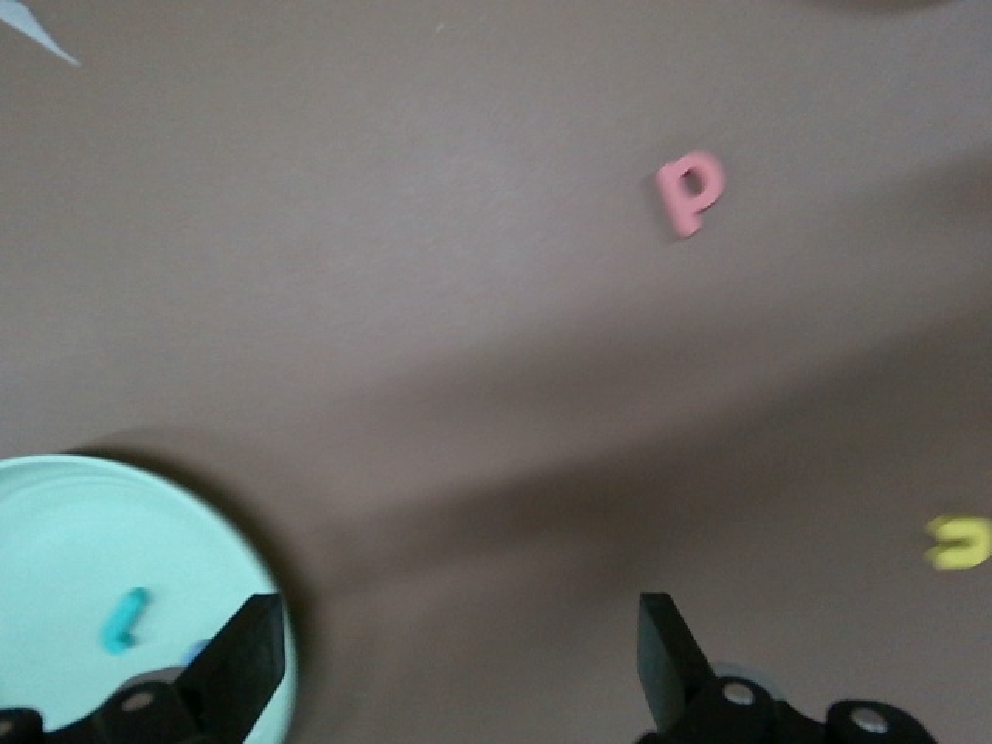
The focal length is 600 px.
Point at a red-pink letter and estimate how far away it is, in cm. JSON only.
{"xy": [684, 200], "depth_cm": 25.9}
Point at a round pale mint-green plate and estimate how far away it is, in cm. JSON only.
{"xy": [95, 530], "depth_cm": 28.5}
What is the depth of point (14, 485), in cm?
27.3
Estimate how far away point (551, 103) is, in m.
0.26
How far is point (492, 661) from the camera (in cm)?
30.0
